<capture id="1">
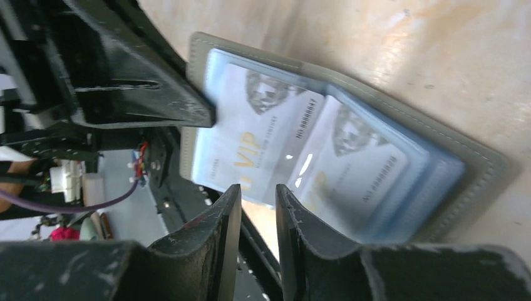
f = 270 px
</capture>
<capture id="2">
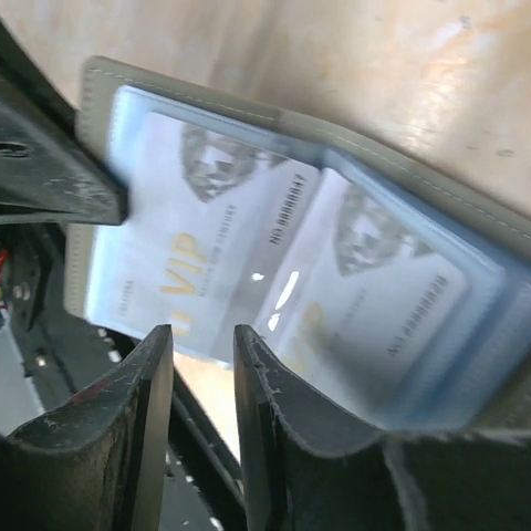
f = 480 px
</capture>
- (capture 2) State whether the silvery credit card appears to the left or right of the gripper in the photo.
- Right.
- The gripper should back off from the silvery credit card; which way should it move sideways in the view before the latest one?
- Left.
